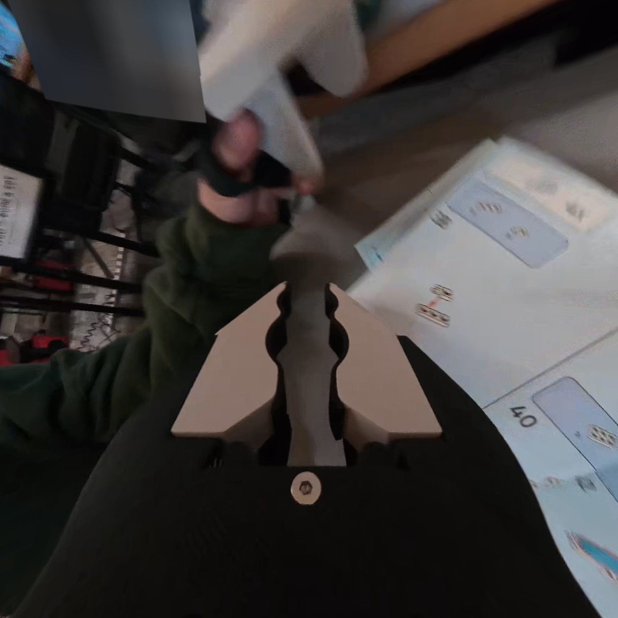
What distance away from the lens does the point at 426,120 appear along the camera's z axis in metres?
0.227

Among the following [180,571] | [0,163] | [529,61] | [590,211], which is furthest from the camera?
[0,163]

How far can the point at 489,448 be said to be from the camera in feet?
0.198

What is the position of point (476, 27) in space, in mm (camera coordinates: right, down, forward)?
(104, -174, 160)

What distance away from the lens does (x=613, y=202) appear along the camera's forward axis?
156 mm

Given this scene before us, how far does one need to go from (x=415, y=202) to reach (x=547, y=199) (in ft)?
0.283

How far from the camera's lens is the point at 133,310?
6.124ft

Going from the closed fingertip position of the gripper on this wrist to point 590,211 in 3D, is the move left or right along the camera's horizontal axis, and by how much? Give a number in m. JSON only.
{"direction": "right", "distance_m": 0.175}

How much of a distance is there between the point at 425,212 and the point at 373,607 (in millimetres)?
235

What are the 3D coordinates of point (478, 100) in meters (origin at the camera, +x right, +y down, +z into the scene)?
(0.133, -0.163, 0.204)

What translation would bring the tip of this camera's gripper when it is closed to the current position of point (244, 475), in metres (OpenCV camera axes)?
(-0.013, 0.047, -0.101)

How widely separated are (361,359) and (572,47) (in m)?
0.272

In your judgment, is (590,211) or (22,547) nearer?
(590,211)

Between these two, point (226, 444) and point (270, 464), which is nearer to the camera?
point (226, 444)

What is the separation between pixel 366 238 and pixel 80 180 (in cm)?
198.3

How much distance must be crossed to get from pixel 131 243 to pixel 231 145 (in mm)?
794

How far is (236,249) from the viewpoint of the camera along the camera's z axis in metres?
0.204

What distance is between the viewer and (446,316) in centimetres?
19.8

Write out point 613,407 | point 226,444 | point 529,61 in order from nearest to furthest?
point 226,444 → point 613,407 → point 529,61

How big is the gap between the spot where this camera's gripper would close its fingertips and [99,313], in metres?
2.889

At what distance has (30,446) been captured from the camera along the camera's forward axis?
0.271m

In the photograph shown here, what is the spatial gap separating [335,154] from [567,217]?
20.5 cm

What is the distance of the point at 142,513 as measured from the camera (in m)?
0.047

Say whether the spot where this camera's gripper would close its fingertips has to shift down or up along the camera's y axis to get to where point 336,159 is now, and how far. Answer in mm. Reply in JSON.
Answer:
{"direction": "up", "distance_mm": 145}

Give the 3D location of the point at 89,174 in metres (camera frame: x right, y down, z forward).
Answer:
(-1.289, -0.793, 1.526)

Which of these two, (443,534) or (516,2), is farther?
(516,2)

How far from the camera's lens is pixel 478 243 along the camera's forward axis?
19.2 cm
